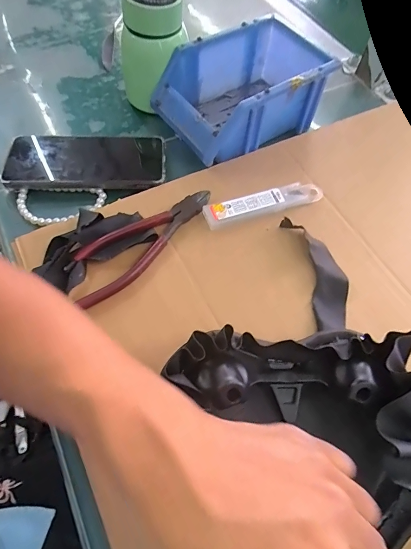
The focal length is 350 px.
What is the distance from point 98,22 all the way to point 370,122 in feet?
1.508

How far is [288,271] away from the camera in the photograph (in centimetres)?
31.7

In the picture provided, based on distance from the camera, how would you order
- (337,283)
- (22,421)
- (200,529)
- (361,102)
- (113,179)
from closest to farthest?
1. (200,529)
2. (337,283)
3. (113,179)
4. (361,102)
5. (22,421)

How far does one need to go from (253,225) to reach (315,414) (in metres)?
0.175

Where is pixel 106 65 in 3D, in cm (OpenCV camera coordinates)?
(-14.1, -29.8, 49.3)

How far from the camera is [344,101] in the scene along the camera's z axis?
1.632 feet

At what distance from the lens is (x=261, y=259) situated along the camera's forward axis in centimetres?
32.4

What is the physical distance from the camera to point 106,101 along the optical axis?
45.0 centimetres

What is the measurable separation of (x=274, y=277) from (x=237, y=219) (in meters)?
0.067

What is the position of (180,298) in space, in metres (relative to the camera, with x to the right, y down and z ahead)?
(-0.022, 0.021, 0.303)

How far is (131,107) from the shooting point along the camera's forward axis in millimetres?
452

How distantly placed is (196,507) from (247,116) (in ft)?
1.091

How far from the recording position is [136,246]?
12.42 inches

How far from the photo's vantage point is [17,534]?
1.021 feet

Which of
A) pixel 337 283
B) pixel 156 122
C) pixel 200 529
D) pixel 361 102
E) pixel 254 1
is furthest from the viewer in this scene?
pixel 254 1

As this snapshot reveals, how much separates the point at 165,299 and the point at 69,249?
3.78 inches

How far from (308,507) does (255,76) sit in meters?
0.491

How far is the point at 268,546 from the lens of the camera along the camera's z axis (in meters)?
0.126

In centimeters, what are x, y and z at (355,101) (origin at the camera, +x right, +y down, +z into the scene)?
(21.3, -24.6, 49.1)

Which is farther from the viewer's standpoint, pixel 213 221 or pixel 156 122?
pixel 156 122

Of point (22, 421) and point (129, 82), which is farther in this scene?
point (22, 421)

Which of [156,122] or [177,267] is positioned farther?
[156,122]

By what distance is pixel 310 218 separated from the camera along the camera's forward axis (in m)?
0.342
